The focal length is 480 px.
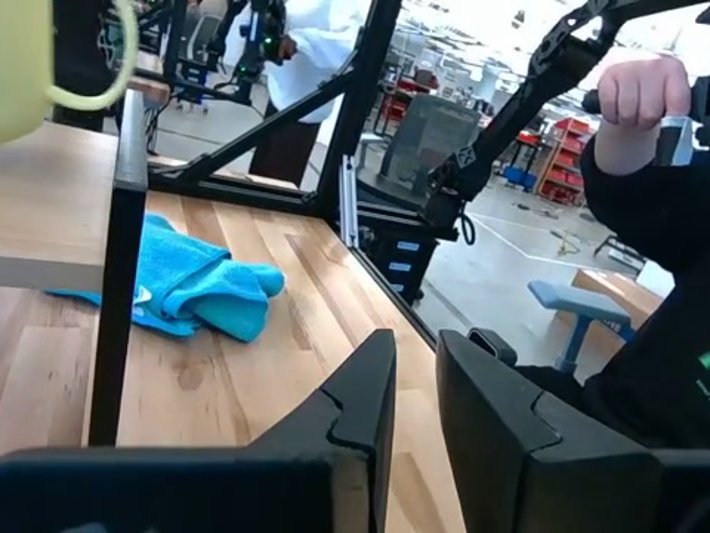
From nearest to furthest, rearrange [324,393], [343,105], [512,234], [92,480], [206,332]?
1. [92,480]
2. [324,393]
3. [206,332]
4. [343,105]
5. [512,234]

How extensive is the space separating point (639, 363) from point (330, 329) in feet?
1.19

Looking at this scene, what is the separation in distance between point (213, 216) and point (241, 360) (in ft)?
1.02

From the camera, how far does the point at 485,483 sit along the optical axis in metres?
0.07

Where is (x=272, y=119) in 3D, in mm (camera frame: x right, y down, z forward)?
(-118, -213, 702)

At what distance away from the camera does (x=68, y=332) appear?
0.36 meters

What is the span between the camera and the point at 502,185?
4.85m

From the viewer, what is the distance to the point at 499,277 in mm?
3404

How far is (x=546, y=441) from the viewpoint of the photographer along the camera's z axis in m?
0.06

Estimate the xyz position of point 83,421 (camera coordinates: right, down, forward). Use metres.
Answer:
(-0.164, 0.093, 0.295)

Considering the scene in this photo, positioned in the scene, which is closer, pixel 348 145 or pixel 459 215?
pixel 348 145

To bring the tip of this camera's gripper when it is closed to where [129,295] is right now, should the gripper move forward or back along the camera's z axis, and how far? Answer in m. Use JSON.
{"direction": "forward", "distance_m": 0.077}

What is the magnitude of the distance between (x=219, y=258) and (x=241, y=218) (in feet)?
0.69

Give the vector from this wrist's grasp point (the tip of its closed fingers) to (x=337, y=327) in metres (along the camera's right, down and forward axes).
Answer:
(-0.032, 0.042, 0.379)

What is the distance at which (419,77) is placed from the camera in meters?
3.87

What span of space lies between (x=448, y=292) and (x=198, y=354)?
256.4cm

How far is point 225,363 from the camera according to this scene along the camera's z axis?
0.38m

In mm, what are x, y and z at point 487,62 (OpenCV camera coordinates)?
(1090, -1673, 3891)

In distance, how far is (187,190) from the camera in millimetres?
688

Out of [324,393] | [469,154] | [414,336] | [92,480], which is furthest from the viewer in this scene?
[469,154]

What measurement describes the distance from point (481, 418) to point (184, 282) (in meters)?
0.39

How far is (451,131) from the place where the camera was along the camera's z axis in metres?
2.65

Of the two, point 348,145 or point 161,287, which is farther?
point 348,145

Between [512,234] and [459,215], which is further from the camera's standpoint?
[512,234]

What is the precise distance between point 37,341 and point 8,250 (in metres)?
0.21

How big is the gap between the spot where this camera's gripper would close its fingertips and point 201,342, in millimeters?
323

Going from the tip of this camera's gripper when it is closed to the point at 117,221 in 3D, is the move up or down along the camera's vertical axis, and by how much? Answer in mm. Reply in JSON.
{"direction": "up", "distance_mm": 36}
